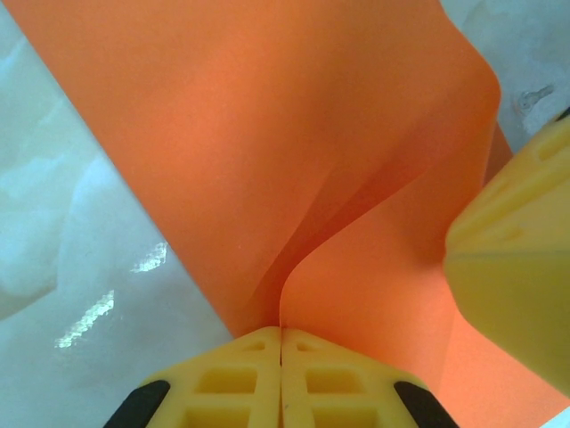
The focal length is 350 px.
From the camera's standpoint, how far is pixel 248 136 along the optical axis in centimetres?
8.9

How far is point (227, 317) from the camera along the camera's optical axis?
9.2cm

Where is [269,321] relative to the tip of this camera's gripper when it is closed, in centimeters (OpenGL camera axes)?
(-0.3, 0.6, -0.1)

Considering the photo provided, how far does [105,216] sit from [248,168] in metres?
0.037

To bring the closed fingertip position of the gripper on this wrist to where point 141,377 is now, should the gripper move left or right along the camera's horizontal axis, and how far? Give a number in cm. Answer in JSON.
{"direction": "left", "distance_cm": 3.7}

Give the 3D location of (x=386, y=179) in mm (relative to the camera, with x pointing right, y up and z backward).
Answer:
(29, 10, -96)

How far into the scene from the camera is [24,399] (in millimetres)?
87

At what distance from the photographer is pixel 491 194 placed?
0.239ft

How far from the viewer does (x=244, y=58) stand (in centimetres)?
8.6

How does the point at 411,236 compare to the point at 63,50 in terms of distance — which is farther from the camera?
the point at 411,236

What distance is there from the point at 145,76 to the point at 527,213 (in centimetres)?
8.3

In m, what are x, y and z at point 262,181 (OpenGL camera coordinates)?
(-0.004, 0.009, -0.090)

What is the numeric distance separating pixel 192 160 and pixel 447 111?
71 mm

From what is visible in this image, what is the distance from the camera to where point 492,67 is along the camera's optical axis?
0.099m

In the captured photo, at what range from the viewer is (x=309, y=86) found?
9.0 centimetres

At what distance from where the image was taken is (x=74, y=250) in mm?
85

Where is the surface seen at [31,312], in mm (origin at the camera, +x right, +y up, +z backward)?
(-61, -24, -85)

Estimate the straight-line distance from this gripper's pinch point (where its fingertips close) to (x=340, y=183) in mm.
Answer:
46

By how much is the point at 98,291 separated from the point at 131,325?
0.012 m

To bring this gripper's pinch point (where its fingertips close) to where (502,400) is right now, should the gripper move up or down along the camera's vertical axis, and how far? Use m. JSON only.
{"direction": "down", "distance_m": 0.023}

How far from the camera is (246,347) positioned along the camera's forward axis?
0.257 feet

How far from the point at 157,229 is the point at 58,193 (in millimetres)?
24
